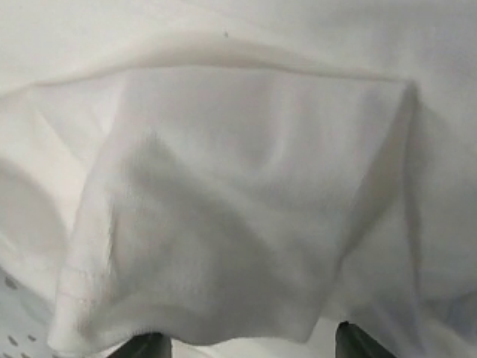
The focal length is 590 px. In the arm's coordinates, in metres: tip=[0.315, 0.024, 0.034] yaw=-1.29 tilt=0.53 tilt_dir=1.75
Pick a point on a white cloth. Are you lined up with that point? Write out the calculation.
White cloth: pixel (151, 99)
Going straight down, the gripper lands at: (252, 336)
Gap right in the image ≈ -0.026 m
Gap up in the image ≈ 0.058 m
Image right, in the arm's axes = (cos(yaw), sin(yaw)) = (cos(-1.29), sin(-1.29)) = (0.277, -0.961)
Image up, in the arm's axes = (-sin(yaw), cos(yaw)) = (0.961, 0.277)
Move = gap right × image right + gap up × image up = -0.026 × (0.277, -0.961) + 0.058 × (0.961, 0.277) = (0.049, 0.041) m
Goal = tip + move = (0.315, 0.024) + (0.049, 0.041) = (0.364, 0.065) m
Length of the move = √(0.049² + 0.041²) = 0.064 m
Lined up (within 0.02 m)? 0.064 ≥ 0.02, so no
